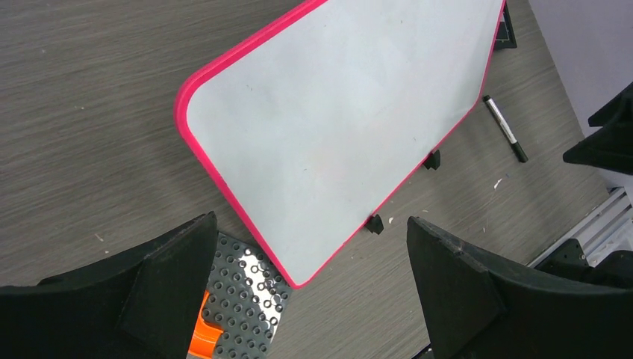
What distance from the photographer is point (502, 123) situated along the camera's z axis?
1.906ft

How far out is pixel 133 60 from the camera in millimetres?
380

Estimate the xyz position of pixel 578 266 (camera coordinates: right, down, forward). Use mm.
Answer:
(440, 142, 535)

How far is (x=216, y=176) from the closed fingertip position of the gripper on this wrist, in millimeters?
93

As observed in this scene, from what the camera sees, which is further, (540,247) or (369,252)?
(540,247)

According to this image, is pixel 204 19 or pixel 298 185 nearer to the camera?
pixel 298 185

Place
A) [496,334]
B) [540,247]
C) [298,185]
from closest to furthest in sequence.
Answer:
[496,334], [298,185], [540,247]

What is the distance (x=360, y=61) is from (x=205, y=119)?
0.451 ft

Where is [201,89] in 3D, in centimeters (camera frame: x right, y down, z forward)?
(-6.2, -5.0, 17.4)

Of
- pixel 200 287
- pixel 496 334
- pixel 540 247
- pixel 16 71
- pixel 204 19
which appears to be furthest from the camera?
pixel 540 247

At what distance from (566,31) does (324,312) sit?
2.342ft

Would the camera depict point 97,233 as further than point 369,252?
No

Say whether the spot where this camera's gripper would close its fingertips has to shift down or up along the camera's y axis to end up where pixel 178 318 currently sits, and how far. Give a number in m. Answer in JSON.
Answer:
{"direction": "down", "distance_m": 0.027}

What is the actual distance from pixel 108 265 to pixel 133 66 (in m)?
0.372

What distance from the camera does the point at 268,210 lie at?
0.272 metres

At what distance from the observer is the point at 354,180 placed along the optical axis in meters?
0.357

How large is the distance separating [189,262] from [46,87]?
1.188 ft

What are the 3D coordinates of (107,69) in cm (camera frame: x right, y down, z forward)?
(-24.2, -12.9, 36.9)

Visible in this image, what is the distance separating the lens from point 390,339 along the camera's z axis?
45.5 cm

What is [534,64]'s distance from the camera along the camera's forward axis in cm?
64.2

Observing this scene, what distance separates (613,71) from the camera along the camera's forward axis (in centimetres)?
60.7

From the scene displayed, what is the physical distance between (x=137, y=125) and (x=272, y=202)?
217mm

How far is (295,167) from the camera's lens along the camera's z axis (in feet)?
0.882

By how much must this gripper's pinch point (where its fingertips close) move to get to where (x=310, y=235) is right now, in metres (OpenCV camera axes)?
(-0.003, 0.039, 0.197)

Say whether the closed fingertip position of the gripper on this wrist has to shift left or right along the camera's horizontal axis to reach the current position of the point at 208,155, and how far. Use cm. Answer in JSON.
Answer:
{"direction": "left", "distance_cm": 6.4}

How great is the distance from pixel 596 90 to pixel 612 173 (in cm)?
19.0

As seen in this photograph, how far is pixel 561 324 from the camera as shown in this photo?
5.5 centimetres
